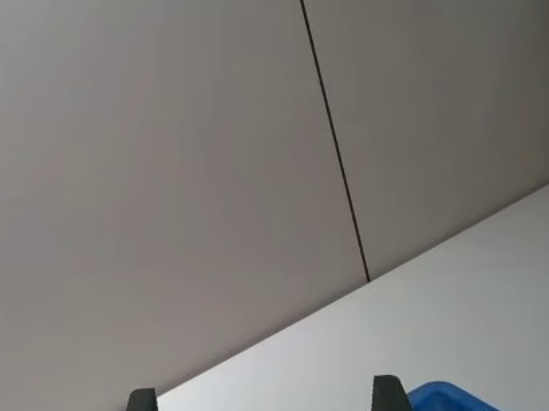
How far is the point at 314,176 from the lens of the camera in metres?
0.596

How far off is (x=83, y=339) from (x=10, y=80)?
0.788 feet

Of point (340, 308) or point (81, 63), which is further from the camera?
point (340, 308)

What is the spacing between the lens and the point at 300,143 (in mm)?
583

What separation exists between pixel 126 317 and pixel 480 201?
19.73 inches

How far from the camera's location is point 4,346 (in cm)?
44.2

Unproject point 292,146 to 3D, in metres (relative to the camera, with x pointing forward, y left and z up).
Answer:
(0.578, -0.019, 0.063)

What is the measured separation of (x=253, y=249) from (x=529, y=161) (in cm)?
45.5

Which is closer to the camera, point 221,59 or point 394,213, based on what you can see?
point 221,59

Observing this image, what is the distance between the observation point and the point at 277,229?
1.902 ft

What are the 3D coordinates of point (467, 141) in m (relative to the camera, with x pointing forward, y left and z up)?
(0.712, -0.252, 0.084)

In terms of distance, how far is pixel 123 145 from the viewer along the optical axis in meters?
0.484

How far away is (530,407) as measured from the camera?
0.403 m

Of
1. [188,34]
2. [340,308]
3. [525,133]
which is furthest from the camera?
[525,133]

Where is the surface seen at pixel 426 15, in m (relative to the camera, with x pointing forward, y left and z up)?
(0.649, -0.180, 0.226)

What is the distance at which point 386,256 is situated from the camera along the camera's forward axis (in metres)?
0.667

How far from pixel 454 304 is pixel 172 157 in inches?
12.96

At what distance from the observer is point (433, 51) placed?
2.170 feet

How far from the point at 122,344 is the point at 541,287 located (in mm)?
427

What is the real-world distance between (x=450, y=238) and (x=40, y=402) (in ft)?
1.758

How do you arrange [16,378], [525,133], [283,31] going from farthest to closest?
[525,133]
[283,31]
[16,378]

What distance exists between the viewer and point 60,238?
0.461 metres

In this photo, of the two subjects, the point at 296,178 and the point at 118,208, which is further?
the point at 296,178
